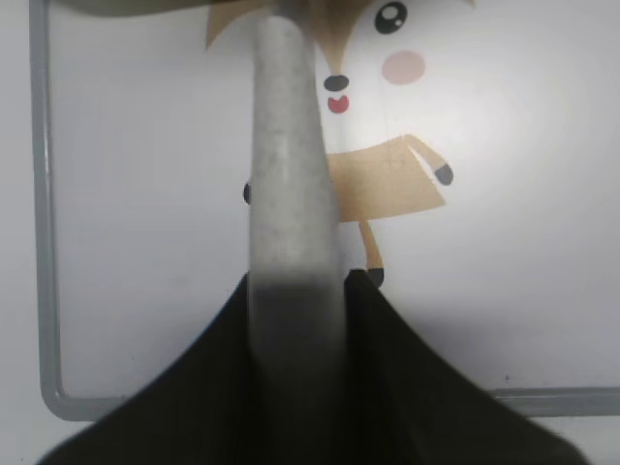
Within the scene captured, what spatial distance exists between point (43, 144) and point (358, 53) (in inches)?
4.69

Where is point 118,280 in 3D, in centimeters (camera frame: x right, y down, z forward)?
(-6.7, 2.3, 16.6)

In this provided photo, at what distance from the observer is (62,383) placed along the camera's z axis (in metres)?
0.169

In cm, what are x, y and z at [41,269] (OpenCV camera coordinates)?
(-10.0, 2.0, 17.6)

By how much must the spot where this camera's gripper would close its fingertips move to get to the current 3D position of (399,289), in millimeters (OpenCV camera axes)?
(28, -3, 24)

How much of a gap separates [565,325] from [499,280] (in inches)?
0.83

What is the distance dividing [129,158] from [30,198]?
0.150ft

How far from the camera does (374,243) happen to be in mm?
147

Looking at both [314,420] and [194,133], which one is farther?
[194,133]

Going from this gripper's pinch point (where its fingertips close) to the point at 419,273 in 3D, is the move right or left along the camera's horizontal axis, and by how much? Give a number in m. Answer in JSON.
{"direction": "right", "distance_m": 0.034}

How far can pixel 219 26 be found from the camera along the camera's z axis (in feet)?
0.526

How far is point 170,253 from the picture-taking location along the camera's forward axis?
16.2 centimetres

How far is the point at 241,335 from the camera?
89 millimetres

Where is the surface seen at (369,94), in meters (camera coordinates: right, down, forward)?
(0.018, -0.038, 0.149)

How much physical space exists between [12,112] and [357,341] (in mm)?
163

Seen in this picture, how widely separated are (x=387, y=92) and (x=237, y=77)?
50 millimetres

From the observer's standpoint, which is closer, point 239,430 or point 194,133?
point 239,430

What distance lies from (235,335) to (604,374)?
0.106 metres

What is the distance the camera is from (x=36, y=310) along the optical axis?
0.584ft

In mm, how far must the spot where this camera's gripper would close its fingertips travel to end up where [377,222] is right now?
41

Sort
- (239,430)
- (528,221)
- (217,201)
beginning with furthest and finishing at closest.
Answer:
(217,201)
(528,221)
(239,430)

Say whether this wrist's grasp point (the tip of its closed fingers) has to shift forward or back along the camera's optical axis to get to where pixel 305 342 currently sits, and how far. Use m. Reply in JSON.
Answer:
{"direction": "back", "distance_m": 0.031}

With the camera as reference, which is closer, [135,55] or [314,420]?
[314,420]

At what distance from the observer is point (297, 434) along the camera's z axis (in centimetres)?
8.5

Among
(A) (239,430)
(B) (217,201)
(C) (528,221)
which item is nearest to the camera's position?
(A) (239,430)

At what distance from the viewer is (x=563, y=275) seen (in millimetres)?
135

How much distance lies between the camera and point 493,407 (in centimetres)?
6.7
